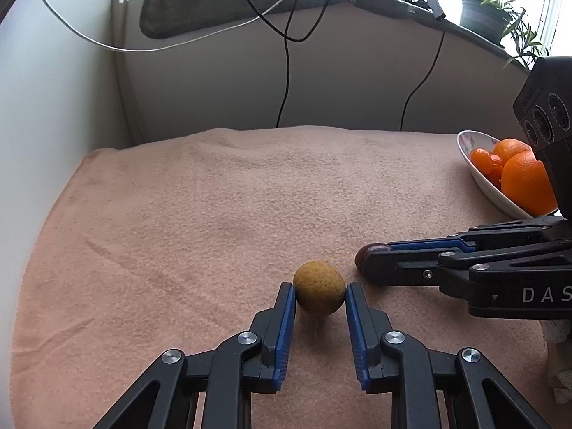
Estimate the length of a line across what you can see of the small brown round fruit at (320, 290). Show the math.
Real size ≈ 2.8 cm
Edge pixels: (315, 261), (325, 315)
Apparent size = √((325 - 315)² + (315 - 261)²) = 55 px
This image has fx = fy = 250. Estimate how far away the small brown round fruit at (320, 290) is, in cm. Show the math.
Distance from the camera = focal length × real size / apparent size = 250 × 2.8 / 55 = 12.7 cm
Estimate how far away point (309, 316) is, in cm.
13.4
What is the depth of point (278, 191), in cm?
19.3
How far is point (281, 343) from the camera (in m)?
0.079
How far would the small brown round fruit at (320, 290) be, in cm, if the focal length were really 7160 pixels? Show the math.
Distance from the camera = focal length × real size / apparent size = 7160 × 2.8 / 55 = 364.5 cm
